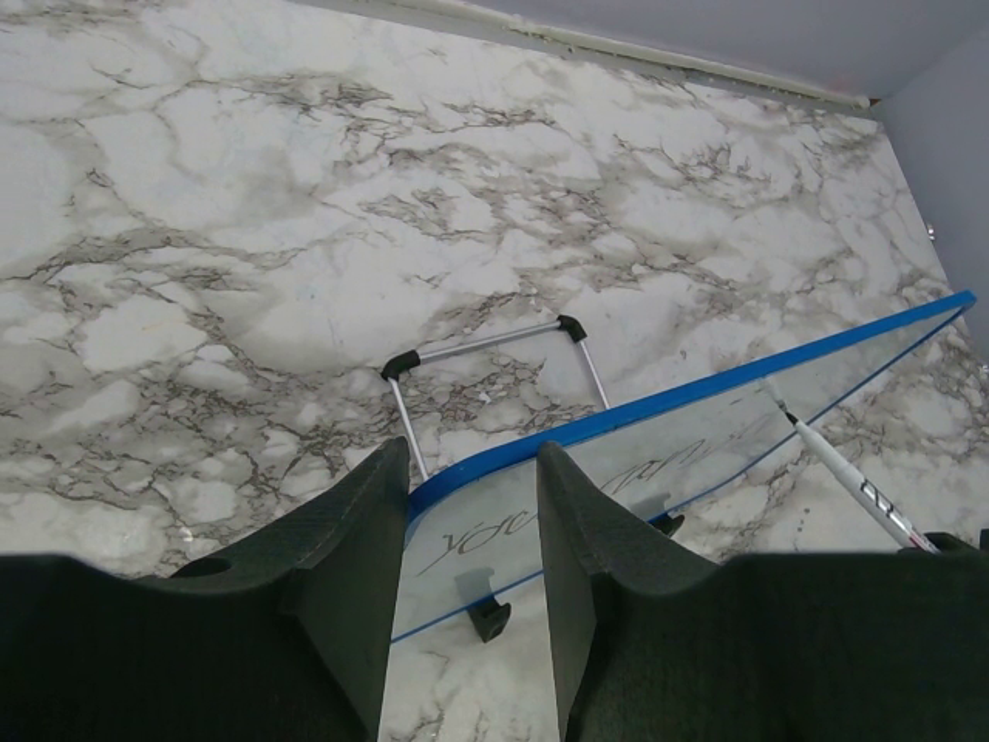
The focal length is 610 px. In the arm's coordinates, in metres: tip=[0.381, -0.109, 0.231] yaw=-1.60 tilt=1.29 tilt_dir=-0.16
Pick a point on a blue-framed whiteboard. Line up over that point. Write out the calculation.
Blue-framed whiteboard: at (458, 532)
Going straight down, the gripper lands at: (469, 456)
Gap right in the picture: about 0.013 m
Gap up in the picture: about -0.012 m
Picture right, in the arm's axes = (cos(yaw), sin(yaw)) = (cos(-1.60), sin(-1.60)) = (-0.029, -1.000)
Picture up, in the arm's axes = (-sin(yaw), cos(yaw)) = (1.000, -0.029)
Move = gap right * picture right + gap up * picture up = 0.013 * (-0.029, -1.000) + (-0.012) * (1.000, -0.029) = (-0.012, -0.013) m
New position = tip + move = (0.381, -0.109) + (-0.012, -0.013) = (0.369, -0.122) m
Length of the move = sqrt((-0.012)^2 + (-0.013)^2) = 0.018 m
Lined up before moving (within 0.02 m)? 0.018 < 0.02, so yes
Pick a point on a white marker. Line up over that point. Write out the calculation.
White marker: at (853, 479)
Going straight down, the gripper lands at: (469, 456)
Gap right in the picture: about 0.207 m
Gap up in the picture: about 0.023 m, after correcting for the viewing angle (in raw pixels, the point is below the landing spot)
Picture right, in the arm's axes = (cos(yaw), sin(yaw)) = (cos(-1.60), sin(-1.60)) = (-0.029, -1.000)
Picture up, in the arm's axes = (-sin(yaw), cos(yaw)) = (1.000, -0.029)
Move = gap right * picture right + gap up * picture up = 0.207 * (-0.029, -1.000) + 0.023 * (1.000, -0.029) = (0.017, -0.208) m
New position = tip + move = (0.381, -0.109) + (0.017, -0.208) = (0.398, -0.317) m
Length of the move = sqrt(0.017^2 + (-0.208)^2) = 0.209 m
Lined up before moving (within 0.02 m)? 0.209 >= 0.02, so no
